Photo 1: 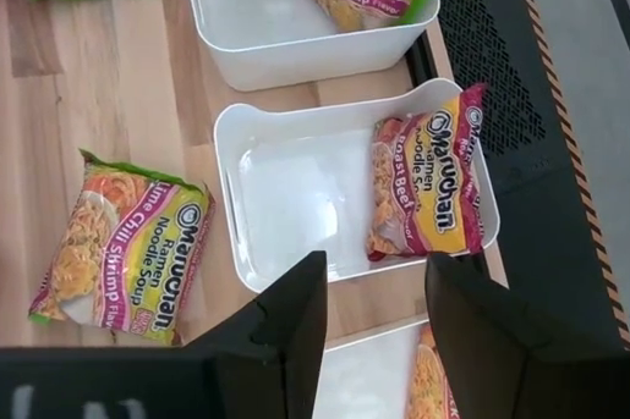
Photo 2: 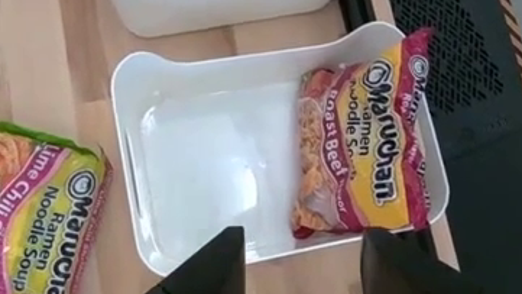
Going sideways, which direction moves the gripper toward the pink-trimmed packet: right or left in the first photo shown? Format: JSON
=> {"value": "right"}
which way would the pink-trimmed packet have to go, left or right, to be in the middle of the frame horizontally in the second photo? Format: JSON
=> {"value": "left"}
